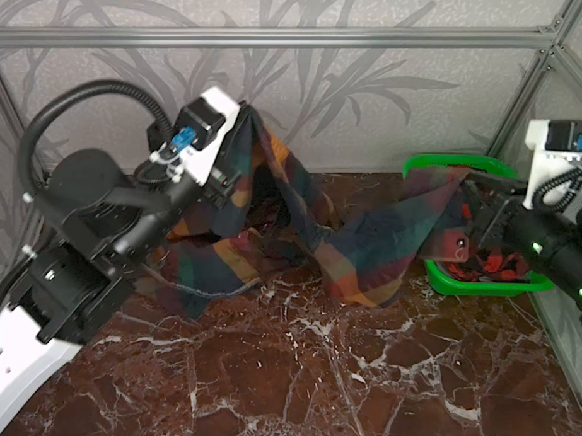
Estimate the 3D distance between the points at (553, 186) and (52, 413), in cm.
86.4
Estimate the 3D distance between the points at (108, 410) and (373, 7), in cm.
94.4
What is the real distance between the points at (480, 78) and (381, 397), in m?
0.75
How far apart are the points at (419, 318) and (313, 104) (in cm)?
55.2
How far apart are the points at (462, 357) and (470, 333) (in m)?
0.06
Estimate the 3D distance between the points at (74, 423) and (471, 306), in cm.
83.3
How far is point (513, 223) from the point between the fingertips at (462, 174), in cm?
10.9
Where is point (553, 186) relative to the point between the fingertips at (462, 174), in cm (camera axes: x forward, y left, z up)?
-12.5, -3.0, -2.2
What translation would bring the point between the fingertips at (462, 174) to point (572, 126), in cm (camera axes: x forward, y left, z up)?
-13.4, -4.1, 3.4
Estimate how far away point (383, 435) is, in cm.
82.9
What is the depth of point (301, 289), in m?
1.03
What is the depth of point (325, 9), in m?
0.95
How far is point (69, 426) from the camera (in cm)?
84.4
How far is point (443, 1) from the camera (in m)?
0.94
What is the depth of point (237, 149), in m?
0.56
